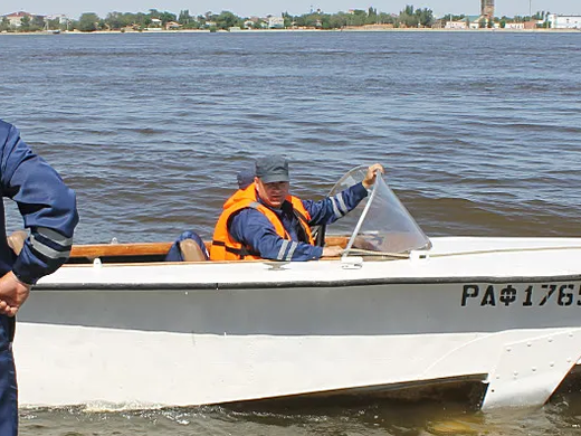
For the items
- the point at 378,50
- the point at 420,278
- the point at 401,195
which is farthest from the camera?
the point at 378,50

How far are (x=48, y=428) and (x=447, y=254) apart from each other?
8.31 ft

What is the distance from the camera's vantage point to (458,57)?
61.4 m

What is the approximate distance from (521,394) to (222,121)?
17.2 meters

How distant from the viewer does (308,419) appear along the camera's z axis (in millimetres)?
5982

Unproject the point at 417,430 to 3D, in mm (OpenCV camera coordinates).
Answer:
(741, 1247, 5905)

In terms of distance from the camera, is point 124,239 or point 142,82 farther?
point 142,82

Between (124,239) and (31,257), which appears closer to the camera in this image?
(31,257)

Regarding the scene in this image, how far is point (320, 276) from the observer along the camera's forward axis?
5538mm

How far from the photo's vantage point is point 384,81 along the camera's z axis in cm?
3771

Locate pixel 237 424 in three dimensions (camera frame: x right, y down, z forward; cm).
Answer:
(-31, 121, 585)

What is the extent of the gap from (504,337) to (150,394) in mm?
2060

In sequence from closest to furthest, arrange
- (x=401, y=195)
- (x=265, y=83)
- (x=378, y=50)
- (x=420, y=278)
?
(x=420, y=278), (x=401, y=195), (x=265, y=83), (x=378, y=50)

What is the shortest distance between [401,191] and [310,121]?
9006 millimetres

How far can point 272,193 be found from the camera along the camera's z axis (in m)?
6.04

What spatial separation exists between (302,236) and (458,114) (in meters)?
18.7

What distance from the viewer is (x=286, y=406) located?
6.02 m

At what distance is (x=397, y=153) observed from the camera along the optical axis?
57.9 feet

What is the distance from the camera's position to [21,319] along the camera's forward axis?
5.51 meters

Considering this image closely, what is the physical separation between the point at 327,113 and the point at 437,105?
3.79 metres

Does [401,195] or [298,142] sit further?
[298,142]

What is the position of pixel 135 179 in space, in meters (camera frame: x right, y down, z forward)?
(-2.28, -0.57, 14.79)

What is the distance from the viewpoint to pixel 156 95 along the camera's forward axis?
3024 centimetres
